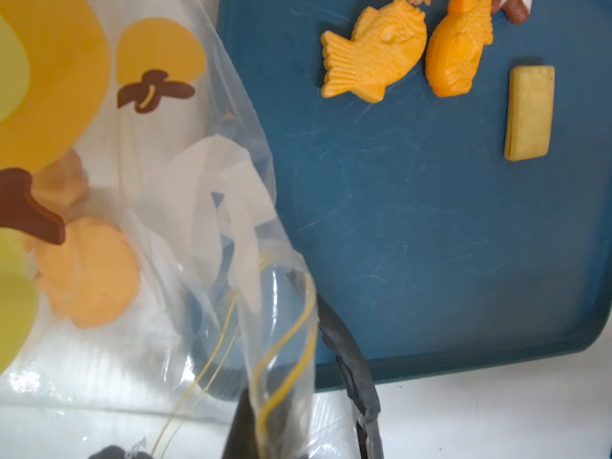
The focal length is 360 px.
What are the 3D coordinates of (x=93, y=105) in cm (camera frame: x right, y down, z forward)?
(-7.8, -4.2, 11.9)

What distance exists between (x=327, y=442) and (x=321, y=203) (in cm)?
14.6

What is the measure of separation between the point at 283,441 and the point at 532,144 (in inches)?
9.73

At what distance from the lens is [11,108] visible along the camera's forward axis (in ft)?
0.345

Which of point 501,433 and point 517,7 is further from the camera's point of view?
point 501,433

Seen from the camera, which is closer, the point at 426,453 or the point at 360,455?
the point at 360,455

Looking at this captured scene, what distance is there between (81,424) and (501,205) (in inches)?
10.75

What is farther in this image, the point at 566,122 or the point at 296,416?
the point at 566,122

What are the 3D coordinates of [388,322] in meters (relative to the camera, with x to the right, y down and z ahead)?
(0.050, 0.053, 0.234)

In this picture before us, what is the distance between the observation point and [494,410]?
32.1 cm

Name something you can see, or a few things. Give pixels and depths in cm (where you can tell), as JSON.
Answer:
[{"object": "clear resealable bag", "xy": [176, 197]}, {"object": "pale yellow rectangle", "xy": [529, 111], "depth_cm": 24.1}]

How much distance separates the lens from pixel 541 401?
0.353 metres

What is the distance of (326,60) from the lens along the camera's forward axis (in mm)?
167

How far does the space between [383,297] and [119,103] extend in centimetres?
17.5

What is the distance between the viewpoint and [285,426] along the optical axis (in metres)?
0.078

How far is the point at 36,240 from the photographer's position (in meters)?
0.115

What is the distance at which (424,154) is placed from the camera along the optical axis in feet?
0.711

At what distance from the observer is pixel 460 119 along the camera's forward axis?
22.5 cm
